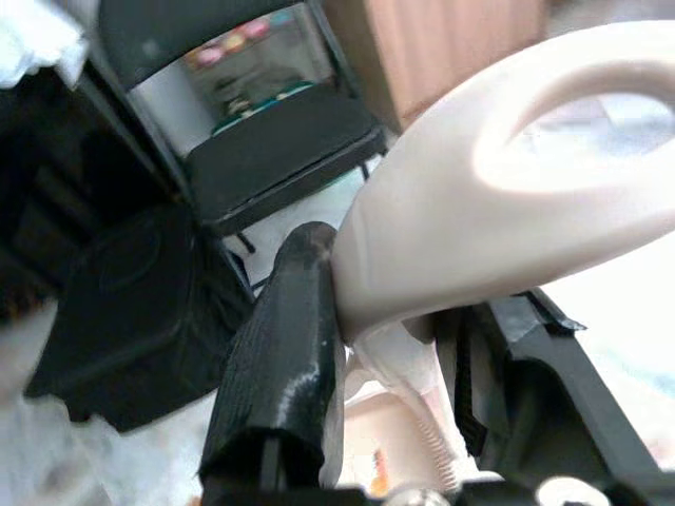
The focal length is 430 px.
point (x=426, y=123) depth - 70 millimetres
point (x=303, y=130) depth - 831 millimetres
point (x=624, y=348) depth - 753 millimetres
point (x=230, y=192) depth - 771 millimetres
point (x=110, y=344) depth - 852 millimetres
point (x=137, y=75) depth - 822 millimetres
